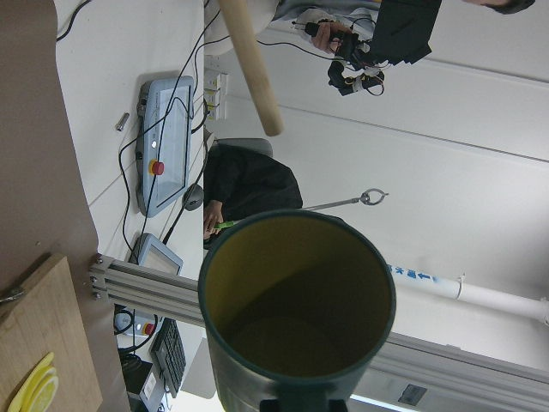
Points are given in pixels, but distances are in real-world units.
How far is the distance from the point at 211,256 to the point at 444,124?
7.952 feet

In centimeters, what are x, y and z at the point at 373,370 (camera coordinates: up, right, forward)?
(-21.3, 12.9, 52.4)

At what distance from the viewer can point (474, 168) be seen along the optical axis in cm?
239.7

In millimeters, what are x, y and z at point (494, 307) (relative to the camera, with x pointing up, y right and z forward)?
(-634, 1401, 2540)

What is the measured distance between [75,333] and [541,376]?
597mm

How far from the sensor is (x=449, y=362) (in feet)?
1.665

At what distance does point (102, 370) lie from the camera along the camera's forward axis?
66.2cm

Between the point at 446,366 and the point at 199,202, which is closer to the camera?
the point at 446,366

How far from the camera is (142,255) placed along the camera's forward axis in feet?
2.976

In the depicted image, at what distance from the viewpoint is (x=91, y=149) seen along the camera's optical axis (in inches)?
26.48

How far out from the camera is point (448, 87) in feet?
7.198

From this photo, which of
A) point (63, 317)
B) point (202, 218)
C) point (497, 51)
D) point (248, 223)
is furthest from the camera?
point (497, 51)

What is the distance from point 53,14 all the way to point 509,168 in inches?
100.16

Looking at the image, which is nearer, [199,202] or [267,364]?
[267,364]

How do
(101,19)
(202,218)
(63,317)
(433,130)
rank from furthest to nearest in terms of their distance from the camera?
(433,130)
(202,218)
(101,19)
(63,317)

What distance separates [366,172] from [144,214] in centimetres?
188.8

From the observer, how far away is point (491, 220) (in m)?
2.540

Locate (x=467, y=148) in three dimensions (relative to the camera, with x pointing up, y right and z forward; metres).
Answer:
(0.354, 1.128, 2.342)

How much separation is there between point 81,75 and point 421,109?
2057 mm

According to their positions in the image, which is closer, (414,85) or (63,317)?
(63,317)

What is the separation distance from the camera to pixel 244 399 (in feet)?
0.473

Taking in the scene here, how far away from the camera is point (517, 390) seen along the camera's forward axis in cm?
48.8

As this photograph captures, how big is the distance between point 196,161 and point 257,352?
3.426 ft
